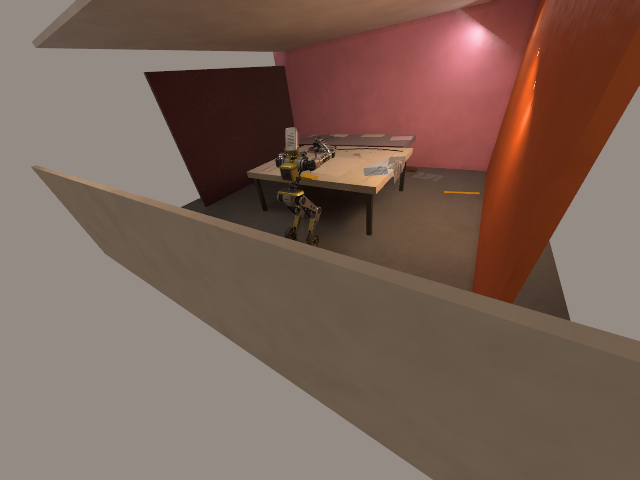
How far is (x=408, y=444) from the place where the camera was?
106.6cm

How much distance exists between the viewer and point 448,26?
11.366ft

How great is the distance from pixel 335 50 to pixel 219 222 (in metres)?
5.135

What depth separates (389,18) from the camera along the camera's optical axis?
330.0cm

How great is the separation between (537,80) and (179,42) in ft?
13.104

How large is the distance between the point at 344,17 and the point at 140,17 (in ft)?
7.537

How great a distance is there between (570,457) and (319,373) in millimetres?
904

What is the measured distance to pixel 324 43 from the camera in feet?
14.678

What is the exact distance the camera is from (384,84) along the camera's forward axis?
431.3 cm

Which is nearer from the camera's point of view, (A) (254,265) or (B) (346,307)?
(B) (346,307)

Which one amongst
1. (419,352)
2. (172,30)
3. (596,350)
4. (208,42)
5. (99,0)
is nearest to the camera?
(596,350)

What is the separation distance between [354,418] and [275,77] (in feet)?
19.870

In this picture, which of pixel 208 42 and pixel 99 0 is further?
pixel 208 42

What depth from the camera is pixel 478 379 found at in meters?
0.575

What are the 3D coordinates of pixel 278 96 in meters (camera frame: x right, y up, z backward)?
(-0.959, 3.315, -5.191)

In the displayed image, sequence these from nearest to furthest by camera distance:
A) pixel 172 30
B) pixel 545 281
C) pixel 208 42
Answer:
pixel 545 281
pixel 172 30
pixel 208 42

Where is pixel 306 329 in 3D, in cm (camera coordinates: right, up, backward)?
(-5.8, -38.7, -97.2)

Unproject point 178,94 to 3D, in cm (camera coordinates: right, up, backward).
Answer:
(-221.3, 227.6, -351.5)

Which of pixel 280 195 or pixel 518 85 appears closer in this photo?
pixel 280 195

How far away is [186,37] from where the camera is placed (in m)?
2.795

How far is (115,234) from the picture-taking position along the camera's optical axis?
2.097m

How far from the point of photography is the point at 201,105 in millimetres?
3835

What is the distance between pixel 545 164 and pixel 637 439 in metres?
0.974
